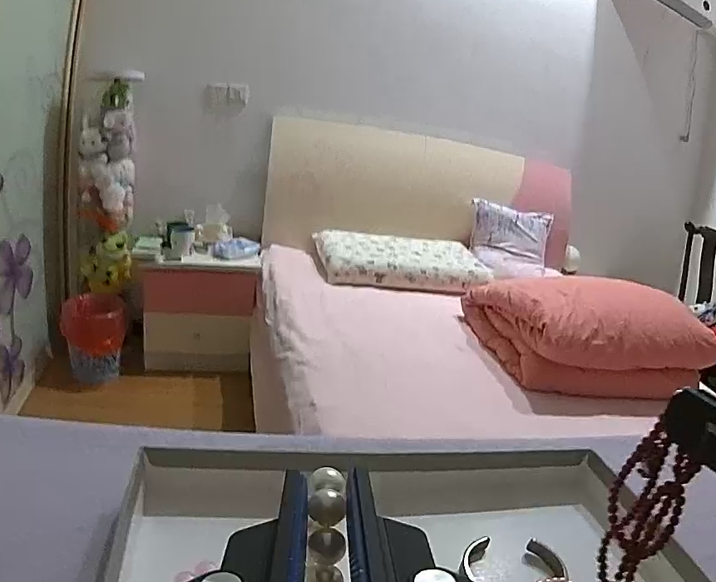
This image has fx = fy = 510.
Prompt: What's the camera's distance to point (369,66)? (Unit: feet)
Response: 6.8

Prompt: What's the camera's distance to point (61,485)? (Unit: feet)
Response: 0.9

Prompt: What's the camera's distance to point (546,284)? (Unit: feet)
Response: 4.6

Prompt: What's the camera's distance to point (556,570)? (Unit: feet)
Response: 0.8

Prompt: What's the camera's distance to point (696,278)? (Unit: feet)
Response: 7.6

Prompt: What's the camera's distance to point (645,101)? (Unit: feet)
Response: 7.9

